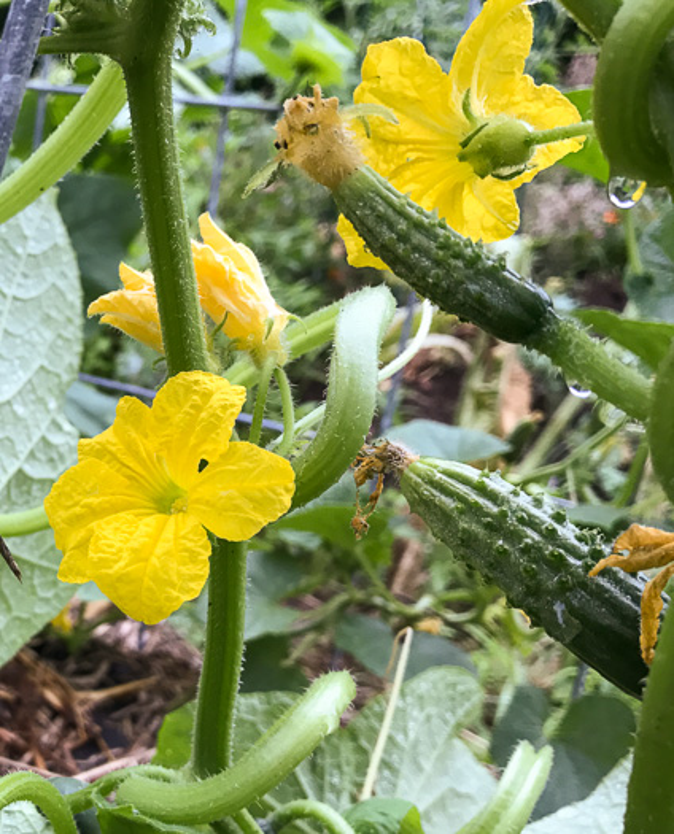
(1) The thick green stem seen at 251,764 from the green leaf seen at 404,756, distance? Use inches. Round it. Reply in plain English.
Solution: Between the thick green stem seen at 251,764 and the green leaf seen at 404,756, the distance is 6 inches.
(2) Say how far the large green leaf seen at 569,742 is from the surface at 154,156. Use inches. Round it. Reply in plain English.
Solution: The segment joining the large green leaf seen at 569,742 and the surface at 154,156 has a length of 10 inches.
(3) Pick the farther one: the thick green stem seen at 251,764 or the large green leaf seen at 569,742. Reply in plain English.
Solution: Depth comparison of the thick green stem seen at 251,764 and the large green leaf seen at 569,742: the farther is the large green leaf.
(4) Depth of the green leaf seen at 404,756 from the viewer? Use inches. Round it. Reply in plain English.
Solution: Seen from the camera, the green leaf seen at 404,756 lies at a depth of 16 inches.
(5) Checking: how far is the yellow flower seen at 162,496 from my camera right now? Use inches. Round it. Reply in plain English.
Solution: The camera is separated from the yellow flower seen at 162,496 by 10 inches.
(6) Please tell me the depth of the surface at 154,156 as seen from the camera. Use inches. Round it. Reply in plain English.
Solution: The image puts the surface at 154,156 at a depth of 10 inches.
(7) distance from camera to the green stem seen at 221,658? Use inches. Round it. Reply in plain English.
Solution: The distance from the camera to the green stem seen at 221,658 is 11 inches.
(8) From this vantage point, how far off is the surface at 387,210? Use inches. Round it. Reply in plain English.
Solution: The estimated depth of the surface at 387,210 from the camera is 10 inches.
